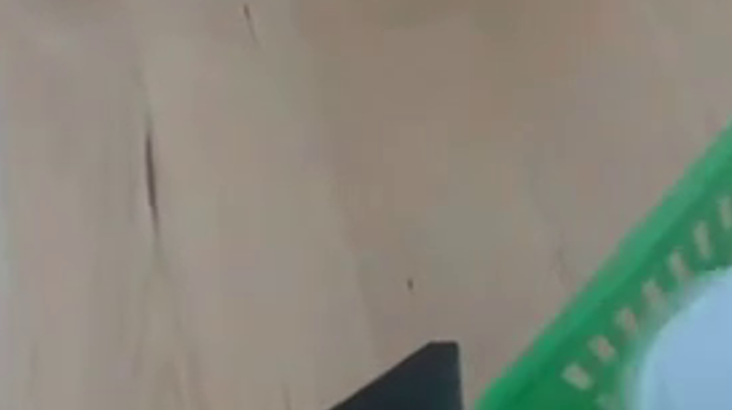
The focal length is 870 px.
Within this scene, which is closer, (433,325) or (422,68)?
(433,325)

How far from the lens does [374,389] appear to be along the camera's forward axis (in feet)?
0.293

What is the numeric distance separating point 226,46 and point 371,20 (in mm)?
43

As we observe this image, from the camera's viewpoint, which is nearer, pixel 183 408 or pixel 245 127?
pixel 183 408

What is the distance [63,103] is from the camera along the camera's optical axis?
279 millimetres

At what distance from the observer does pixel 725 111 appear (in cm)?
20.3

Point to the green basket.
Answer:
(642, 293)

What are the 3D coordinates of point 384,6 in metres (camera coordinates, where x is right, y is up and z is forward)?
(0.006, 0.055, 0.250)

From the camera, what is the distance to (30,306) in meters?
0.259

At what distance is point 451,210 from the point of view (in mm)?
222

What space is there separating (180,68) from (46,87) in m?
0.043

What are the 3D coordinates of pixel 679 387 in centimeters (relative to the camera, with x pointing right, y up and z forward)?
(4.7, -2.7, 12.3)

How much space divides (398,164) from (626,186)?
0.060 metres

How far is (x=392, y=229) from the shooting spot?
227 mm

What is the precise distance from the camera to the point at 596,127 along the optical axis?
21.5 centimetres

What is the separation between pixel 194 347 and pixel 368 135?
7.1 centimetres

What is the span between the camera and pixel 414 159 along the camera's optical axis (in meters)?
0.231

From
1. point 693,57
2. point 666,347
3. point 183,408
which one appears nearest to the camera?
point 666,347
